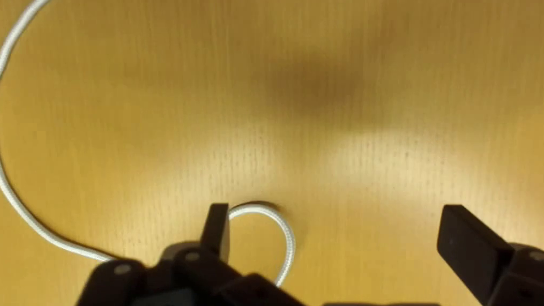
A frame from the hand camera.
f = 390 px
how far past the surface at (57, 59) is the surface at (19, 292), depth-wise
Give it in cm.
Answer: ~5.2 cm
